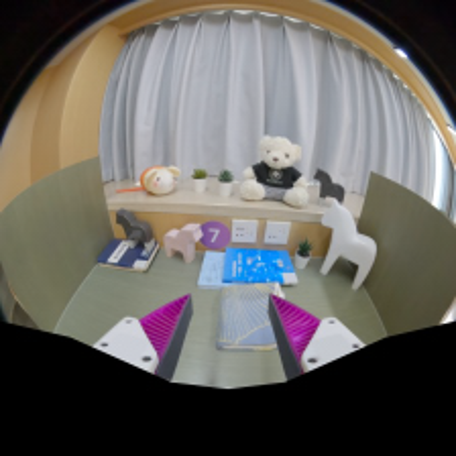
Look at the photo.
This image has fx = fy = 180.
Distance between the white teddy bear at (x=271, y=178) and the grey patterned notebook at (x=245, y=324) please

~0.487 m

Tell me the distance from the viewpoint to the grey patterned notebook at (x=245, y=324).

I'd estimate 0.398 m.

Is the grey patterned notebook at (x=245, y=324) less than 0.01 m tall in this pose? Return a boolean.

False

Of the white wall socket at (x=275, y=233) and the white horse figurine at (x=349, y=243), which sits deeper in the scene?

The white wall socket is the more distant one.

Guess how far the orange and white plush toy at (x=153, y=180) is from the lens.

It's roughly 0.613 m from the lens.

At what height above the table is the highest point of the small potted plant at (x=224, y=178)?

Its top is 0.283 m up.

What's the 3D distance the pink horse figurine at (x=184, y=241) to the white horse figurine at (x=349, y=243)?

approx 0.543 m

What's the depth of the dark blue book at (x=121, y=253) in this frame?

The depth is 0.592 m.

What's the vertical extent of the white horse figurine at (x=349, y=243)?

I'd say 0.236 m.

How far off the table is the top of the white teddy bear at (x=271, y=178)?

It reaches 0.414 m.

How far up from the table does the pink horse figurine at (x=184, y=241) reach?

I'd say 0.144 m.

